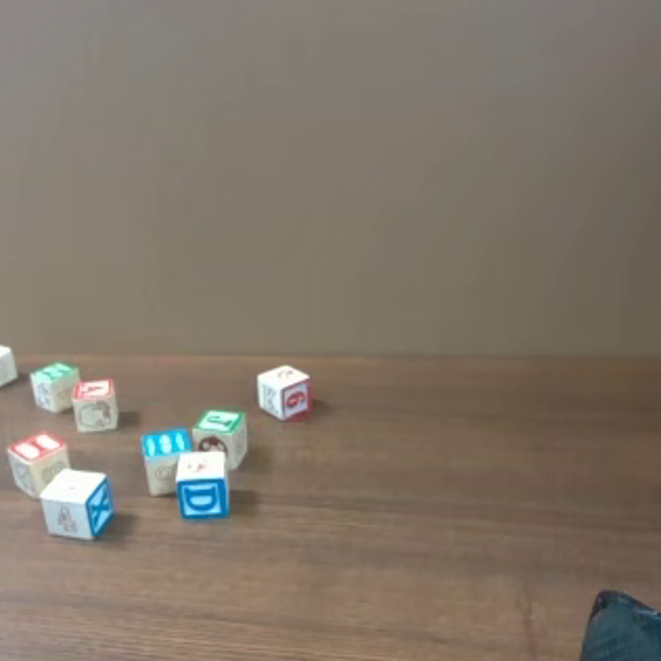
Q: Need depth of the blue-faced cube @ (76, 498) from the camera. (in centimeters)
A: That's 39.6 centimeters.
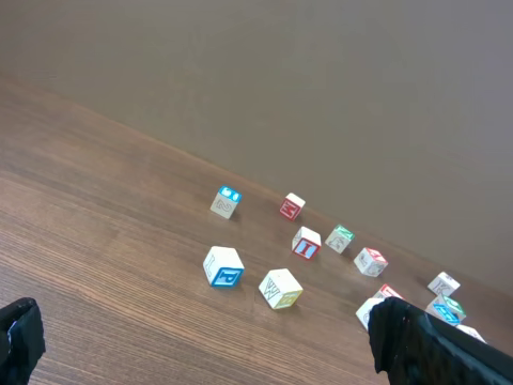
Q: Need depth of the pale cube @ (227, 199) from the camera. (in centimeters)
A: That's 48.1 centimeters.
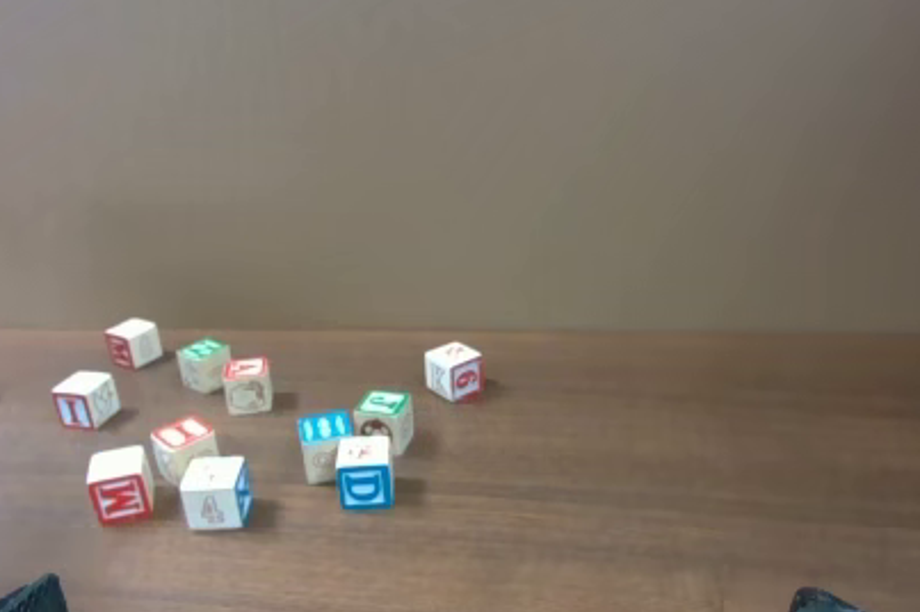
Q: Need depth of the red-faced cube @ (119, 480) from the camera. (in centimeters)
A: That's 41.1 centimeters.
